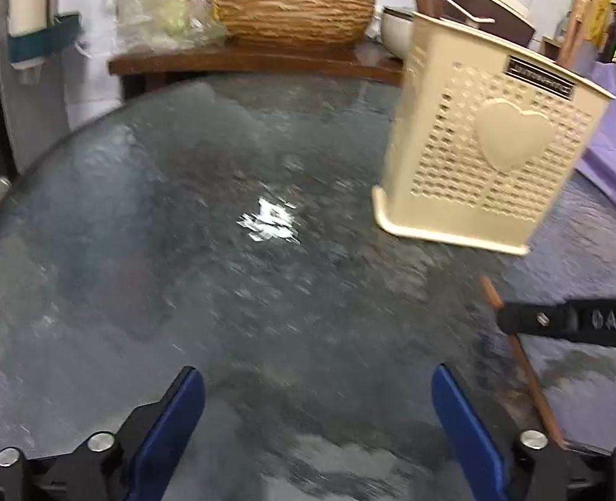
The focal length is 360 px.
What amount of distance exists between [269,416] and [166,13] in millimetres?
841

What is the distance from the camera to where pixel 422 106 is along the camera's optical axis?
199 millimetres

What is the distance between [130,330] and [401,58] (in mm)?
812

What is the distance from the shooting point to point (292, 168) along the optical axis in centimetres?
32.2

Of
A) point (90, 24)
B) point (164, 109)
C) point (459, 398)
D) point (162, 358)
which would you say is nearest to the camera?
point (459, 398)

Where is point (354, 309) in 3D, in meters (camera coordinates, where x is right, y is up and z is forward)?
(0.028, -0.035, 0.212)

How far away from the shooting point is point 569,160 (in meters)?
0.20

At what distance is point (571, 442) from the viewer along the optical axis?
0.492 ft

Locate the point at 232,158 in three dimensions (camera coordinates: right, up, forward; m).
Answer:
(-0.071, 0.085, 0.326)

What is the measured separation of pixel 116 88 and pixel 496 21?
3.276ft

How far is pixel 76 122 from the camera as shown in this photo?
762 mm

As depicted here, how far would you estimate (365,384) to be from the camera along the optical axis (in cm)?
17.6

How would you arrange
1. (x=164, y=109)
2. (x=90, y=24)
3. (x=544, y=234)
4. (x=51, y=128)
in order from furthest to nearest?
1. (x=51, y=128)
2. (x=90, y=24)
3. (x=164, y=109)
4. (x=544, y=234)

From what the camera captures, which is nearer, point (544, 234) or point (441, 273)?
point (441, 273)

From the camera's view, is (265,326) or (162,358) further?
(265,326)

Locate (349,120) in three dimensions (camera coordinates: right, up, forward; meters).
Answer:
(0.050, 0.161, 0.428)

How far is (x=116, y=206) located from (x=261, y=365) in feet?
0.58

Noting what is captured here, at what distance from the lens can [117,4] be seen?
1.899 ft

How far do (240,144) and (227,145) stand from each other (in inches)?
0.52

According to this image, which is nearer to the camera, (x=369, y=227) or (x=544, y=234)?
(x=369, y=227)

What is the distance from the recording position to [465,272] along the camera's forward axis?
24.7cm

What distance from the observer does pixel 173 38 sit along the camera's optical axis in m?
0.67

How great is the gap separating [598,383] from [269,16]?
30.96 inches
